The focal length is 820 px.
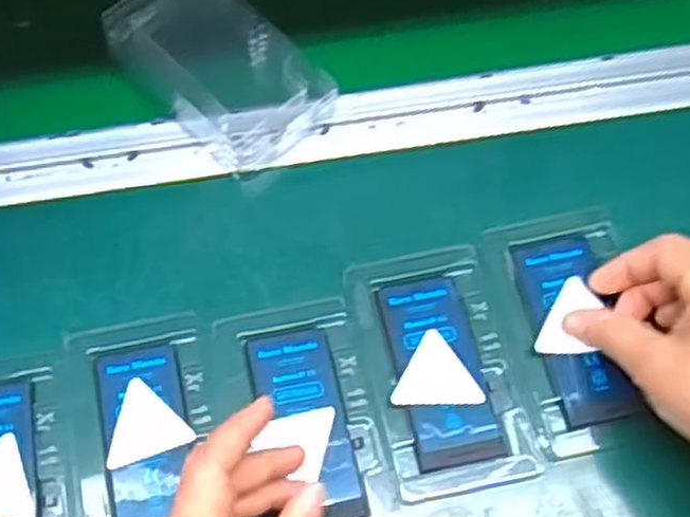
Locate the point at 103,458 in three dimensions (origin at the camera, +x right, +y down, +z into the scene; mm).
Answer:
(-122, 101, 397)

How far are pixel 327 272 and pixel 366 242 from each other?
2.8 cm

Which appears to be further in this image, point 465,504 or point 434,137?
point 434,137

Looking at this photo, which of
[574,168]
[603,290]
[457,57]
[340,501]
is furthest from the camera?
[457,57]

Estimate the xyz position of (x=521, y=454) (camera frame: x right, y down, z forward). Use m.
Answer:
(0.088, 0.098, 0.412)

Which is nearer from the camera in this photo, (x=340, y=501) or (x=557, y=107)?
(x=340, y=501)

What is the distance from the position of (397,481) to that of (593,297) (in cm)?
14.1

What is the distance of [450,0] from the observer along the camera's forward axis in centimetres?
125.8

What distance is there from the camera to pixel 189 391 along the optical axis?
0.41 meters

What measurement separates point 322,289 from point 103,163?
157 mm

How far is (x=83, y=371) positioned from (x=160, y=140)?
151 millimetres

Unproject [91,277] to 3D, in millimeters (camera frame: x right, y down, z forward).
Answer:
(-142, 10, 449)

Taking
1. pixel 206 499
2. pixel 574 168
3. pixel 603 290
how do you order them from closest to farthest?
pixel 206 499
pixel 603 290
pixel 574 168

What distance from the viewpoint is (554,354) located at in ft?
1.43

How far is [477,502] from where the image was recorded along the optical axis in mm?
406

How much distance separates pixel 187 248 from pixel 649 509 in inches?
10.81

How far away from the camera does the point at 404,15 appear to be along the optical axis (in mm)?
1277

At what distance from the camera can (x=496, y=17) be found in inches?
49.46

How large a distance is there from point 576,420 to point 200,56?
0.30m

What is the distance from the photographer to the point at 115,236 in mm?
462

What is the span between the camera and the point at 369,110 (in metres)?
0.51

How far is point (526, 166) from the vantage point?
0.49 metres

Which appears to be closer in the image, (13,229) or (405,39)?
(13,229)
